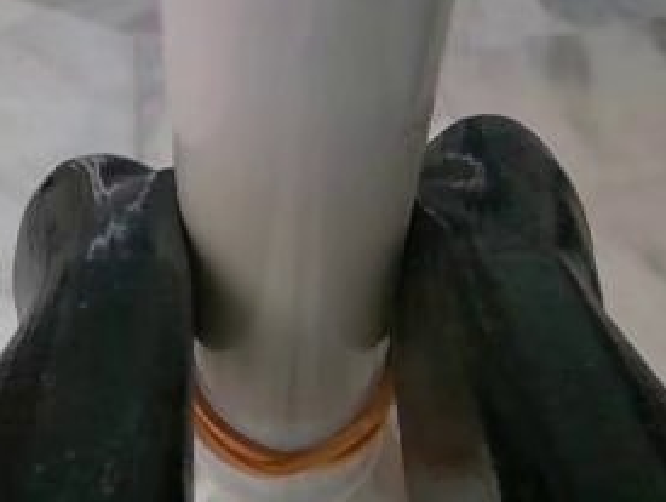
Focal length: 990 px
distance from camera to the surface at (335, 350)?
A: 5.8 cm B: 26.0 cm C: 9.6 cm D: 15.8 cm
C
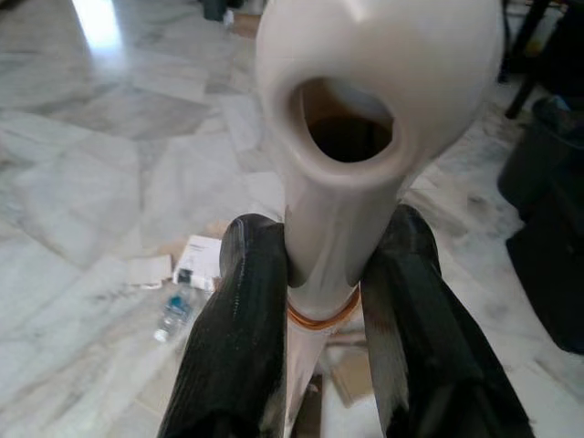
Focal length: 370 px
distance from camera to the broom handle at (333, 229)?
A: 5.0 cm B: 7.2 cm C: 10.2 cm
B
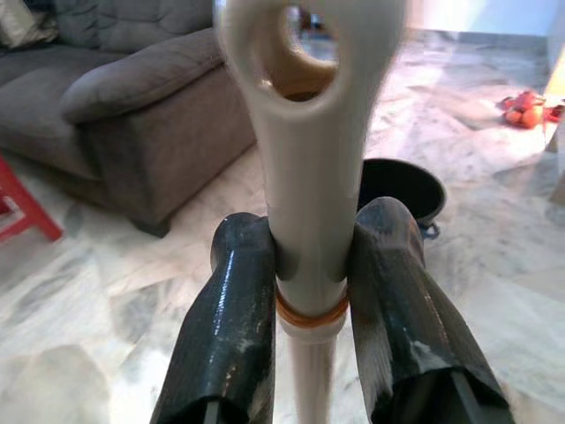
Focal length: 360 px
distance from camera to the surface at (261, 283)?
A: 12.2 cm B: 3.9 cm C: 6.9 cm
C
